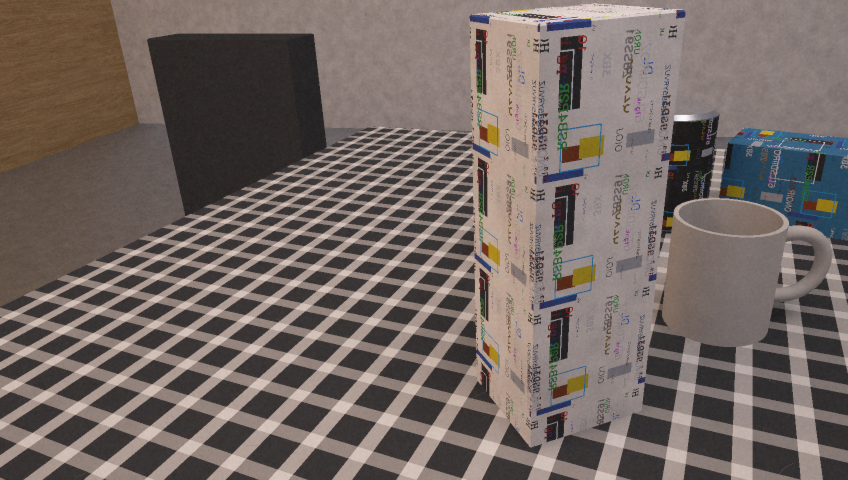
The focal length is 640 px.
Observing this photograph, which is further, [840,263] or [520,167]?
[840,263]

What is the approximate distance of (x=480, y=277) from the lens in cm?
36.0

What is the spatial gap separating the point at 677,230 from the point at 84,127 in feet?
14.539

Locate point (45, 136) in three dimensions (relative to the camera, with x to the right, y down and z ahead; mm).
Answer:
(-2279, -623, 3824)

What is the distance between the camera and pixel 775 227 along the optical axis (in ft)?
1.373

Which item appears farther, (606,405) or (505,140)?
(606,405)

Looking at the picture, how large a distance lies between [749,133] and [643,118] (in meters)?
0.383

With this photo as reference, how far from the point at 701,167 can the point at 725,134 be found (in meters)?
3.294

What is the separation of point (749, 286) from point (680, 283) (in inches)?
1.62

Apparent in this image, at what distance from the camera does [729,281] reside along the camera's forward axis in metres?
0.399

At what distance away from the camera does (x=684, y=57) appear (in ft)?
11.128

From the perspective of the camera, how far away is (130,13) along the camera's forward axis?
4.229 meters

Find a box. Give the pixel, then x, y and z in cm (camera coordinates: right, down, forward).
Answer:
(569, 206), at (6.7, -1.5, 29.1)

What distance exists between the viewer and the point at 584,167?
286 millimetres

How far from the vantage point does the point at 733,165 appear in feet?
1.923

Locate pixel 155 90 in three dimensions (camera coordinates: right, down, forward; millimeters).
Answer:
(-1867, -1040, 4417)

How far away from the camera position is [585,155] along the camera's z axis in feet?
0.931

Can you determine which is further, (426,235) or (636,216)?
(426,235)
